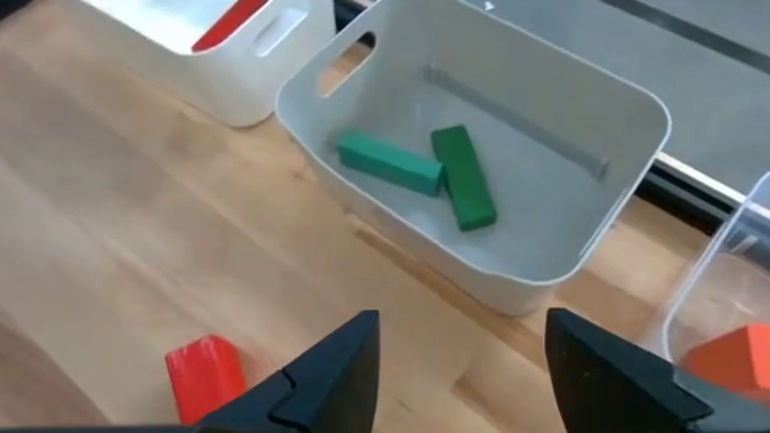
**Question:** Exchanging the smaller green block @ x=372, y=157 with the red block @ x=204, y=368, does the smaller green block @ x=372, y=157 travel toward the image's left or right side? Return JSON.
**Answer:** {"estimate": "left"}

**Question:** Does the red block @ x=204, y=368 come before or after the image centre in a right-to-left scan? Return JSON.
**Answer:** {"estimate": "after"}

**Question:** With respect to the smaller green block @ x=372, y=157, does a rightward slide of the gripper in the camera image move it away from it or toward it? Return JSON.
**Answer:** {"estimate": "away from it"}

